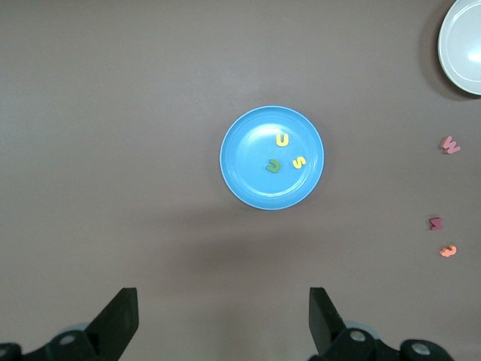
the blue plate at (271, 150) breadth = 196 millimetres
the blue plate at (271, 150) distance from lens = 568 millimetres
